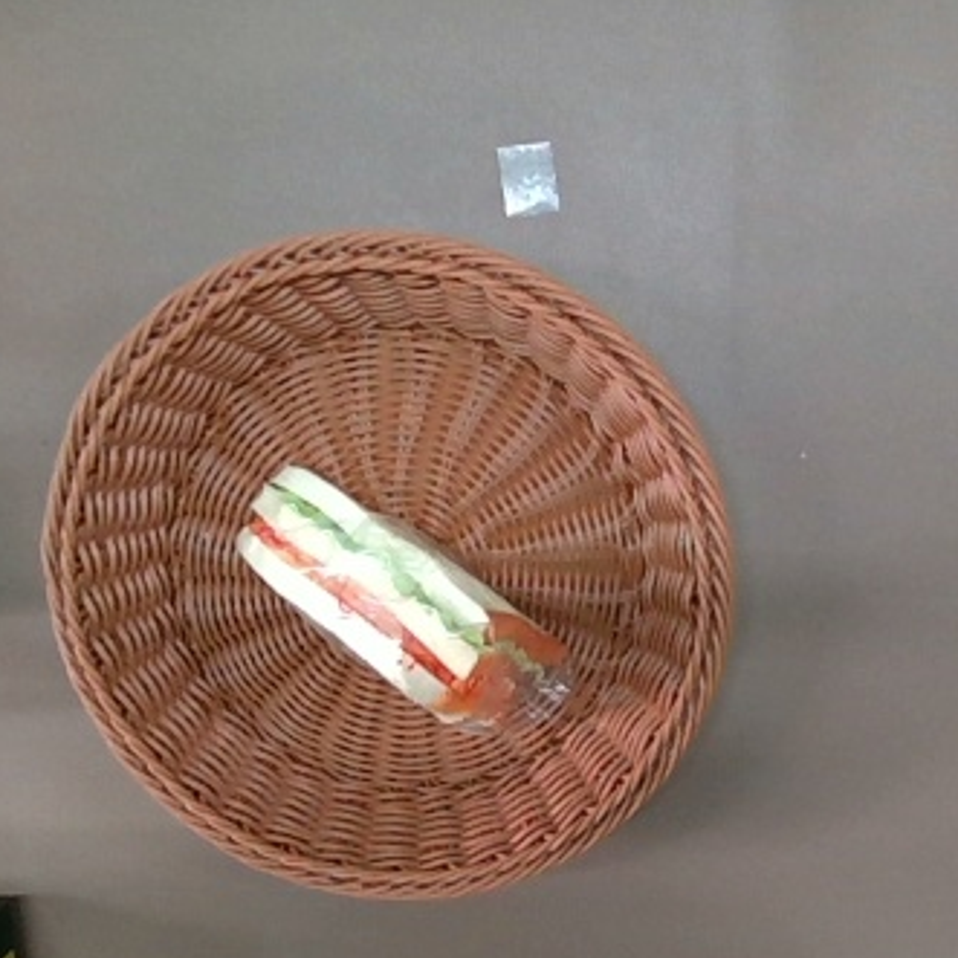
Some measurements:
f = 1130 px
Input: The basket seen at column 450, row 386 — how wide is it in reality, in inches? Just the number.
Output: 11.5
